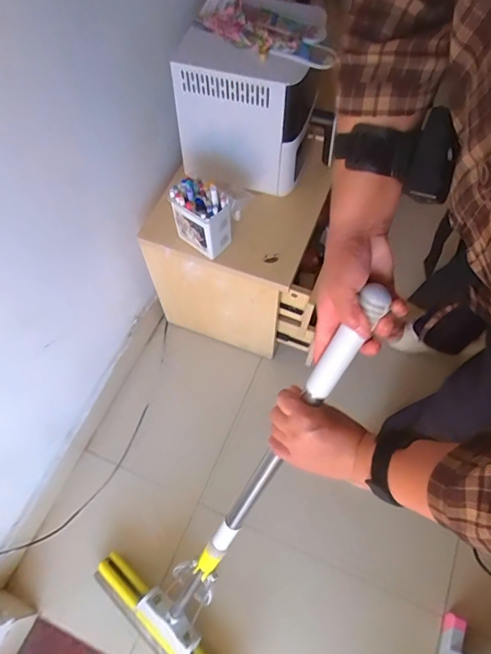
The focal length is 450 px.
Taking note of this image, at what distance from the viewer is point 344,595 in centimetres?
102.1

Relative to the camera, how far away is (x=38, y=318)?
0.830 meters

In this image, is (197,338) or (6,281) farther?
(197,338)

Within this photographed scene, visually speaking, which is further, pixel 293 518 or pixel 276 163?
pixel 293 518

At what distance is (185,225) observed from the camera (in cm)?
89.5

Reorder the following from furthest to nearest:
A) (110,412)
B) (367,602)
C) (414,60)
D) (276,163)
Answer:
1. (110,412)
2. (367,602)
3. (276,163)
4. (414,60)

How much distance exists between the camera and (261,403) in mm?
1232

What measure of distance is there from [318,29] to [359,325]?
69.4 cm

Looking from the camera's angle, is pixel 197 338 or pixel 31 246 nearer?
pixel 31 246

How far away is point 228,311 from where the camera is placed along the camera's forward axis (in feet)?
3.641

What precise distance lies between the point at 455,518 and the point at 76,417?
94.8cm

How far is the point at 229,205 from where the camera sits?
84.8cm

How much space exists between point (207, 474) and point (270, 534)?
21.9 cm

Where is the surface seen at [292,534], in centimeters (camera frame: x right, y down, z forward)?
(10.8, 48.2, 104.2)

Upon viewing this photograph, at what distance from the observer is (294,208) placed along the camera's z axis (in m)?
0.989

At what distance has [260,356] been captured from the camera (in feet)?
4.127

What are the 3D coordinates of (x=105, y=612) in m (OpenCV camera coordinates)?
(-0.324, 0.660, 1.033)

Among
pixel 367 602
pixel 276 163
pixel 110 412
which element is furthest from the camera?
pixel 110 412

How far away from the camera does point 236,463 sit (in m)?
1.175

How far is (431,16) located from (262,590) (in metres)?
1.062

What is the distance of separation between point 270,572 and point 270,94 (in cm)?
99.4

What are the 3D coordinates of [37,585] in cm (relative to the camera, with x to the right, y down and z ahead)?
(-48.8, 60.8, 105.1)

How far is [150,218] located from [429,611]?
1072mm
